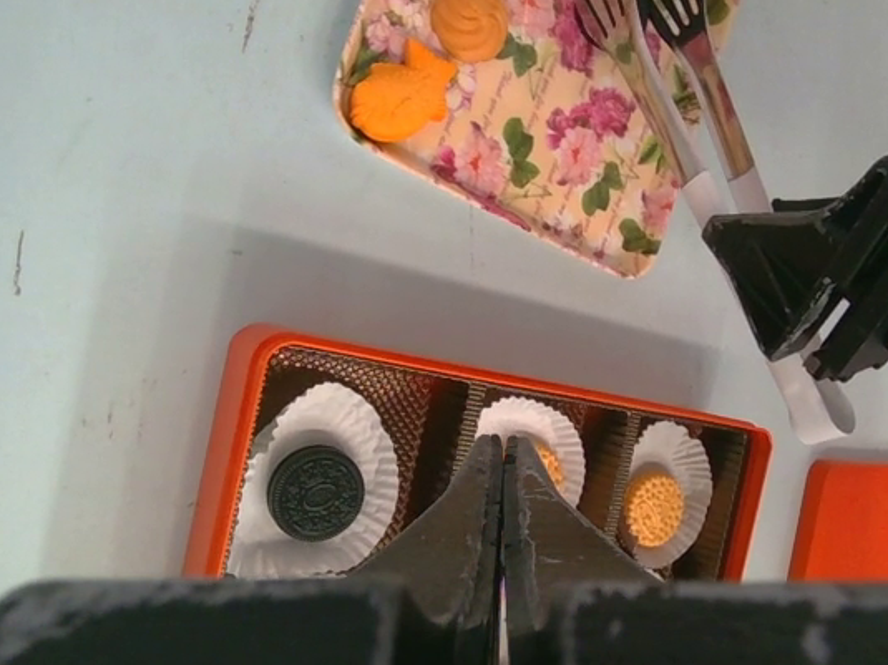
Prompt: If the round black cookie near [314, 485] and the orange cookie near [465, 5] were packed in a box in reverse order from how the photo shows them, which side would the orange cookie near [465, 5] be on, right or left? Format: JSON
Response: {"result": "left"}

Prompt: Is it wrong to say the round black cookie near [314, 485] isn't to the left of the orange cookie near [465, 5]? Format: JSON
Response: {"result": "yes"}

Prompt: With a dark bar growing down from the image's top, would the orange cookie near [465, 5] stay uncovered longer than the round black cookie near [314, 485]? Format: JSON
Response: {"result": "no"}

